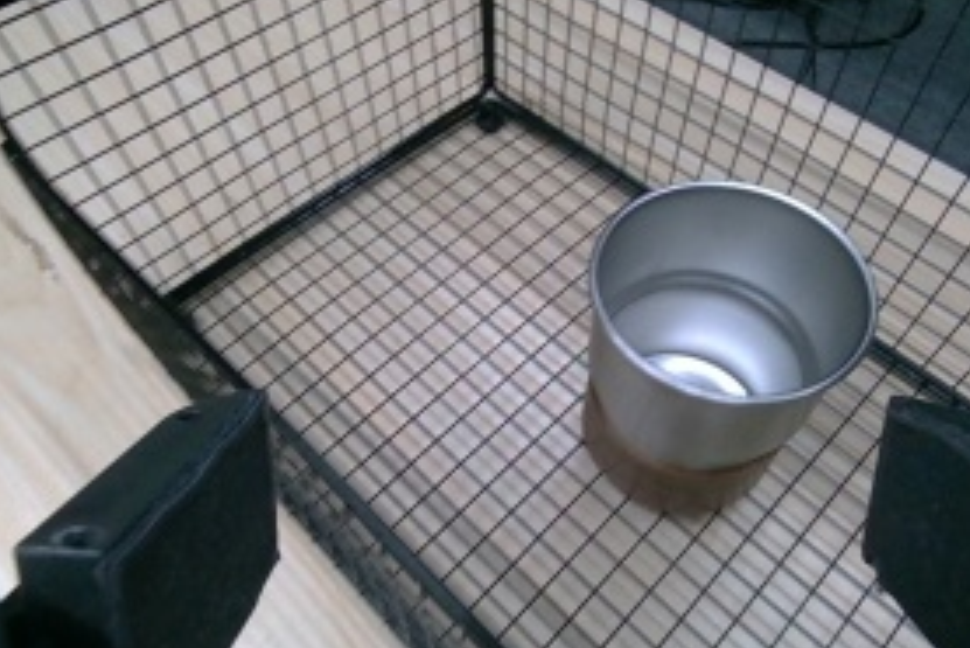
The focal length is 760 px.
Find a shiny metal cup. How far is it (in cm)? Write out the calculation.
Location: (730, 281)
Opposite edges: (726, 500), (734, 185)
Apparent size = √((734 − 726)² + (500 − 185)²) = 315 px
True size ≈ 10.0 cm
Distance from the camera = focal length × true size ÷ apparent size = 760 × 10.0 ÷ 315 = 24.1 cm
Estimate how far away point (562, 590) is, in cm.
25.6
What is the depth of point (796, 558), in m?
0.259
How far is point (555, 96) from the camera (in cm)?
38.5
